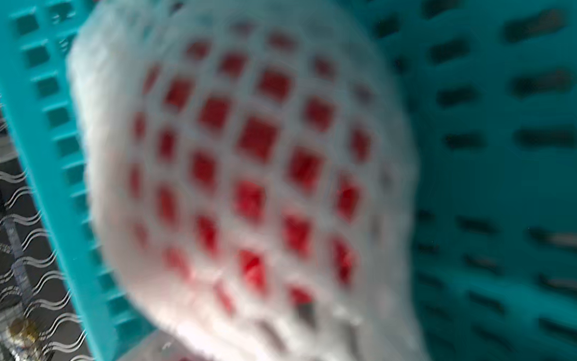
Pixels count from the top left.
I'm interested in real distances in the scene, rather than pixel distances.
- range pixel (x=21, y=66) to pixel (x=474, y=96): 13.5 centimetres
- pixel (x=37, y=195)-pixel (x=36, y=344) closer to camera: pixel (x=37, y=195)
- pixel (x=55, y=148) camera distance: 11.8 centimetres
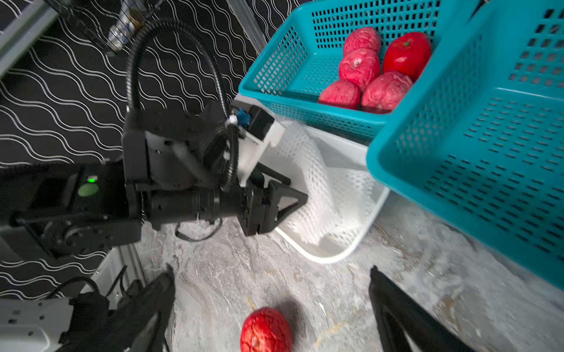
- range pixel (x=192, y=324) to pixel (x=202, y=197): 27.4 centimetres
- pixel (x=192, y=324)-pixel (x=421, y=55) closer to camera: pixel (x=421, y=55)
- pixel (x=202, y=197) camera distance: 22.9 centimetres
